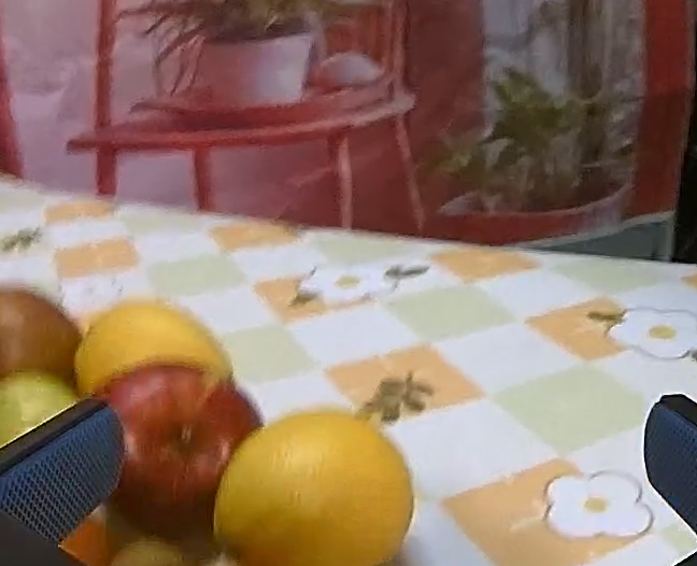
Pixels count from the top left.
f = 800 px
Depth of the large yellow orange @ [314, 499] from the viewer? Answer: 22.6 centimetres
Which one is farther, camera-wise: the brownish-red apple @ [13, 338] or the surface at [213, 92]? Answer: The surface at [213, 92]
the depth at the surface at [656, 352]? Answer: 36.9 centimetres
What distance separates the surface at [611, 28] from the camera? Answer: 113.6 centimetres
What's the range from the camera to the surface at [199, 159]? Answer: 100.9 centimetres
Which one's nearer, the surface at [531, 267] or the surface at [539, 173]? Answer: The surface at [531, 267]
